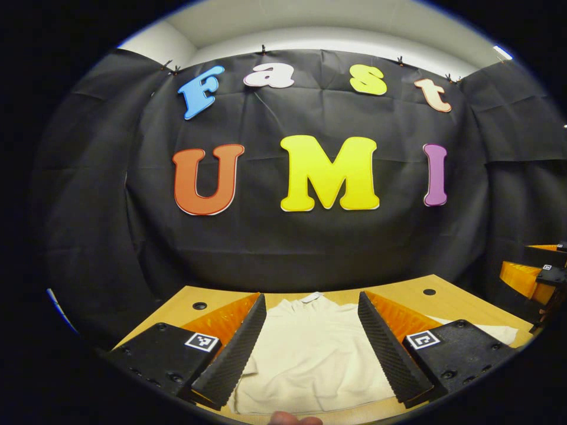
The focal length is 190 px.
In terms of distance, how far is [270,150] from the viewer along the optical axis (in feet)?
2.149

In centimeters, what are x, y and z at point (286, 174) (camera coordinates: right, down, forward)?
(0.7, -15.2, 65.3)

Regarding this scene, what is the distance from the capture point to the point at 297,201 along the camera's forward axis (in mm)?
650

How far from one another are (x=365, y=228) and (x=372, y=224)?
0.033 metres

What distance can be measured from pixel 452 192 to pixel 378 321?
35.89 inches

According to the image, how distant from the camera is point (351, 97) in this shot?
629 millimetres

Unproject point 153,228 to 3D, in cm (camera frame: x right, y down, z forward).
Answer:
(-57.5, 7.4, 67.9)

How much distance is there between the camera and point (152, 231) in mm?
680

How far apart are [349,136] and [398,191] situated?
0.309 metres

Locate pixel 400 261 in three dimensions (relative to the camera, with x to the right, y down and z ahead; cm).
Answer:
(47.9, 23.4, 65.4)

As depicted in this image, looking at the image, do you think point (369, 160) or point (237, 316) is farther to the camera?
point (369, 160)

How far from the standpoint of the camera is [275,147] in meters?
0.652

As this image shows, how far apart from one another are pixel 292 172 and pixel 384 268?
1.862ft

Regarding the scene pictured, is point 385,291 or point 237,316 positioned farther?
point 385,291

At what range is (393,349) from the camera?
0.056 m

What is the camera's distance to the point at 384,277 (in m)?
0.661

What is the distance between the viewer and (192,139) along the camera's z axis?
68.1cm

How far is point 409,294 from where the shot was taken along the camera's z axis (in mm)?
524

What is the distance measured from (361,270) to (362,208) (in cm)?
27.7

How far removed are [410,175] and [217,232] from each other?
798mm

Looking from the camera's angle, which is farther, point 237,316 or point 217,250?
point 217,250
